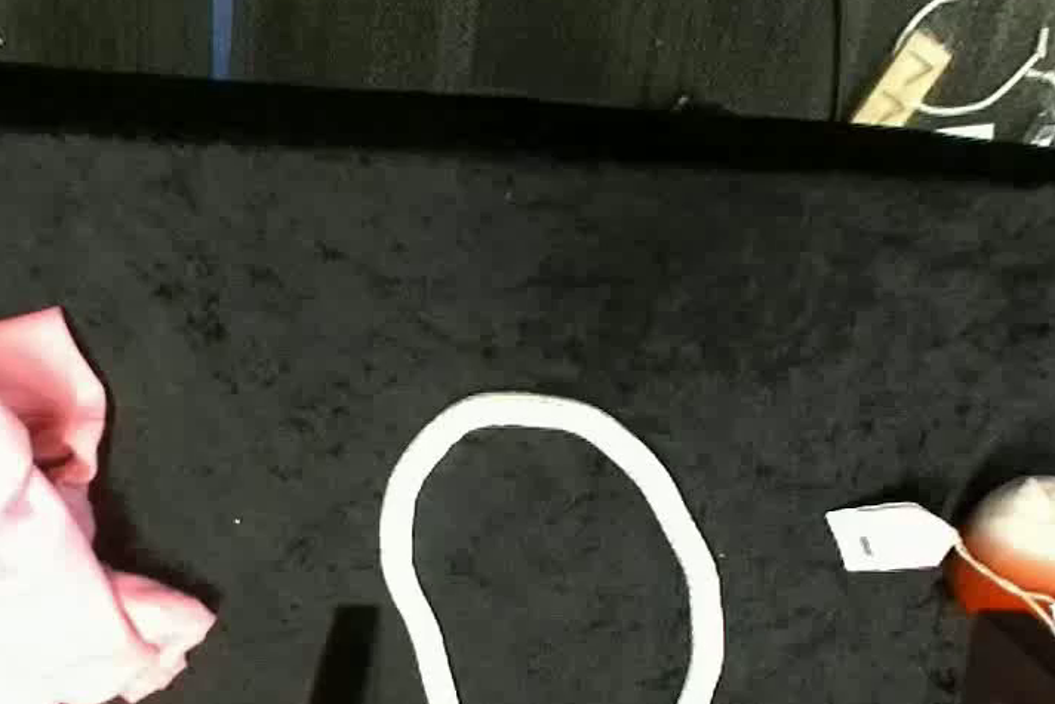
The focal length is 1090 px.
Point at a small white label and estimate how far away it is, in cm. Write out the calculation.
Position in the image: (892, 538)
Endpoints: (836, 540), (956, 532)
Size in pixels = sqrt((956 - 836)^2 + (540 - 532)^2) = 120 px
True size: about 5.0 cm
Distance = focal length * true size / size in pixels = 1090 * 5.0 / 120 = 45.4 cm
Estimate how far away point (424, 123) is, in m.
0.424
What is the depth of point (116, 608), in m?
0.465
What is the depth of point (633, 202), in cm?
42.8
